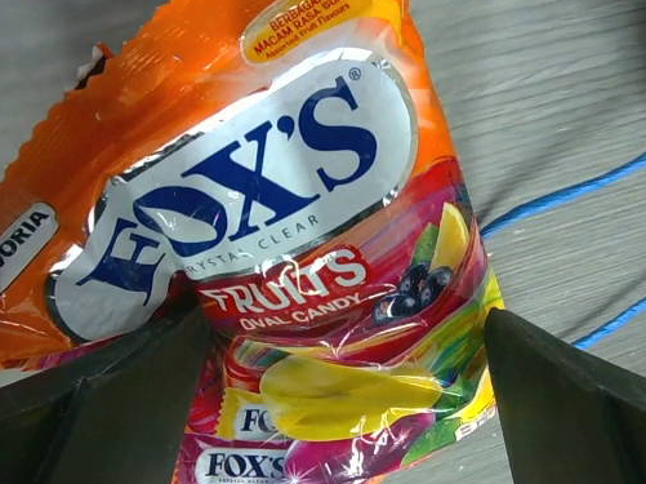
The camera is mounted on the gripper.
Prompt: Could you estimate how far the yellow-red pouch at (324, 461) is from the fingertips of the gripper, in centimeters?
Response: 4.1 centimeters, roughly.

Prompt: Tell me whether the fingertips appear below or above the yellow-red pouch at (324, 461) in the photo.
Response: The fingertips appear above the yellow-red pouch at (324, 461) in the photo.

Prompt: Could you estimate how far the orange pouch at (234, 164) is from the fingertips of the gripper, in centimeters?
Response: 6.6 centimeters, roughly.

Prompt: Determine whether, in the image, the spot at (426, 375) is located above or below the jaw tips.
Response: The spot at (426, 375) appears below the jaw tips in the image.

